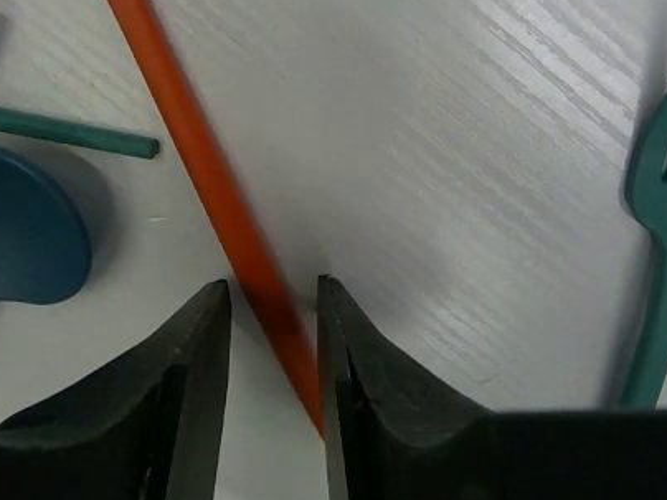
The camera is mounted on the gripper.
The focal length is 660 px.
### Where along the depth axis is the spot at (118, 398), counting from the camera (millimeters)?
81 mm.

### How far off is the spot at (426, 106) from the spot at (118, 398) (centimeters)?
8.2 cm.

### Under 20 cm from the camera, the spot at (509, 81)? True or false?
True.

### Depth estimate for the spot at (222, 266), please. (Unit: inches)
5.8 in.

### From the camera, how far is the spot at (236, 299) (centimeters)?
15.1 cm.

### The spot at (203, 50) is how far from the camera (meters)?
0.128 m.

